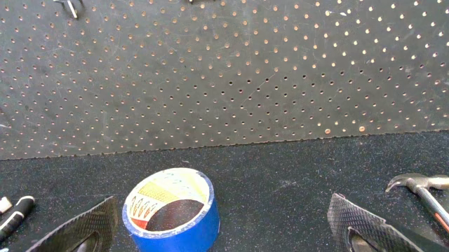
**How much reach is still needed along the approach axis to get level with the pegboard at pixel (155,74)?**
24.9cm

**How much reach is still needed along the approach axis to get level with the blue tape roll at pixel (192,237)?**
6.2cm

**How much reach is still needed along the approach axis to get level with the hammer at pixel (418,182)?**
12.6cm

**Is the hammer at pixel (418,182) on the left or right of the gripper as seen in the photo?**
Right

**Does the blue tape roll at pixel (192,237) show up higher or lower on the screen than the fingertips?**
Lower

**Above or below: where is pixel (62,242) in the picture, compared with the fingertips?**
Below

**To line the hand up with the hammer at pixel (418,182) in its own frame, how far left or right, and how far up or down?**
21.5cm right / 10.0cm down

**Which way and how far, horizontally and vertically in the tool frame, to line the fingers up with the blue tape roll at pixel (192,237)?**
2.9cm left / 11.3cm down

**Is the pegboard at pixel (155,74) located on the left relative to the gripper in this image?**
Yes

